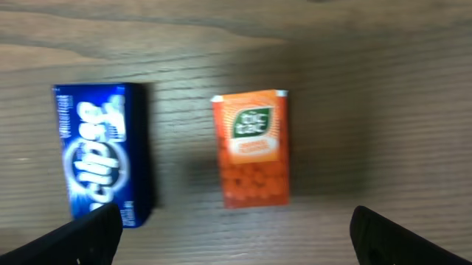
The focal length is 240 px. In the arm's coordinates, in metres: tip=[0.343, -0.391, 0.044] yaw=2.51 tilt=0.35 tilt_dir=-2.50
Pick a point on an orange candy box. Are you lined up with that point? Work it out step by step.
Orange candy box: pixel (252, 158)
Spot straight below the gripper: (228, 189)
Error right in the picture ≈ 0.013 m
Error up in the picture ≈ 0.018 m
Picture right, in the arm's axes = (cos(yaw), sin(yaw)) = (cos(2.51), sin(2.51)) = (-0.807, 0.590)
Picture up, in the arm's axes = (-sin(yaw), cos(yaw)) = (-0.590, -0.807)
Move = error right * picture right + error up * picture up = 0.013 * (-0.807, 0.590) + 0.018 * (-0.590, -0.807) = (-0.021, -0.007) m
Target = tip + move = (0.343, -0.391) + (-0.021, -0.007) = (0.322, -0.398) m
Length of the move = sqrt((-0.021)^2 + (-0.007)^2) = 0.022 m
Lined up (within 0.02 m)? 0.022 >= 0.02, so no
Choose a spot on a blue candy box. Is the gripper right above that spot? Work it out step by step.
Blue candy box: pixel (103, 162)
Spot straight below the gripper: (228, 189)
Error right in the picture ≈ -0.064 m
Error up in the picture ≈ 0.018 m
Picture right, in the arm's axes = (cos(yaw), sin(yaw)) = (cos(2.51), sin(2.51)) = (-0.807, 0.590)
Picture up, in the arm's axes = (-sin(yaw), cos(yaw)) = (-0.590, -0.807)
Move = error right * picture right + error up * picture up = -0.064 * (-0.807, 0.590) + 0.018 * (-0.590, -0.807) = (0.041, -0.052) m
Target = tip + move = (0.343, -0.391) + (0.041, -0.052) = (0.384, -0.443) m
Length of the move = sqrt(0.041^2 + (-0.052)^2) = 0.066 m
Lined up (within 0.02 m)? 0.066 >= 0.02, so no
